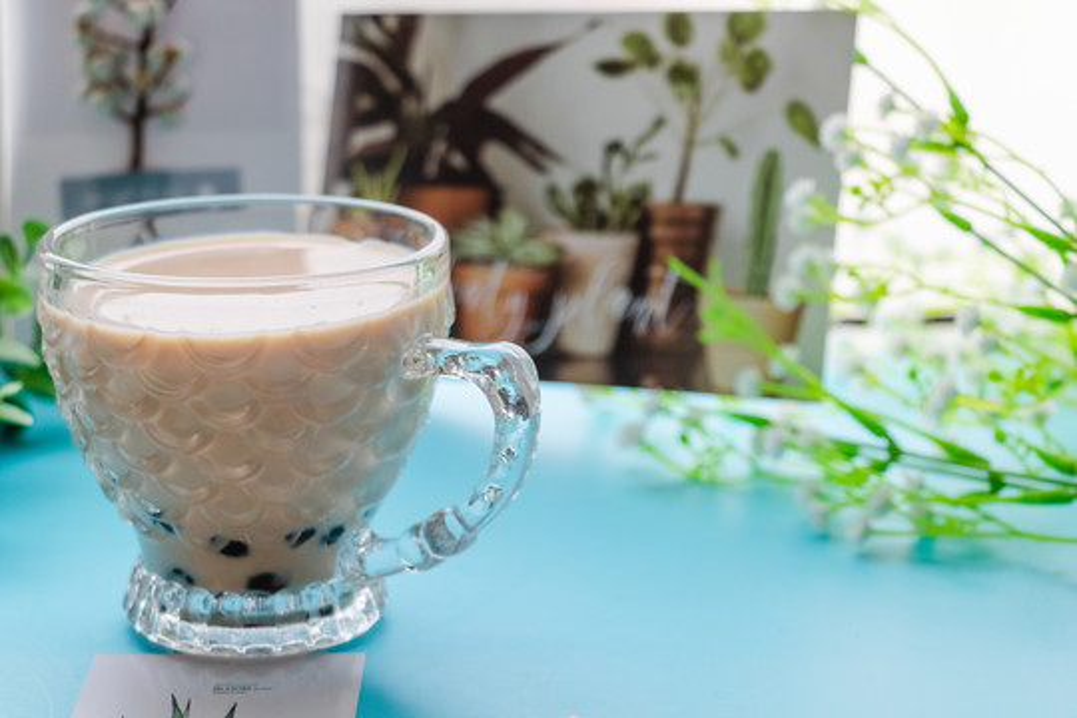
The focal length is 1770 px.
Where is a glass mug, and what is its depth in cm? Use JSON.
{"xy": [266, 407], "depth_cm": 36.6}
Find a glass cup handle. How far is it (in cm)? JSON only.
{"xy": [501, 469], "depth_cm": 37.9}
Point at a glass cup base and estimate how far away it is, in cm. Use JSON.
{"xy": [250, 617], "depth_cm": 39.1}
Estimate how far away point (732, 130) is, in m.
0.52
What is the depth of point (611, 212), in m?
0.53
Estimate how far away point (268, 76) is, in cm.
54.6
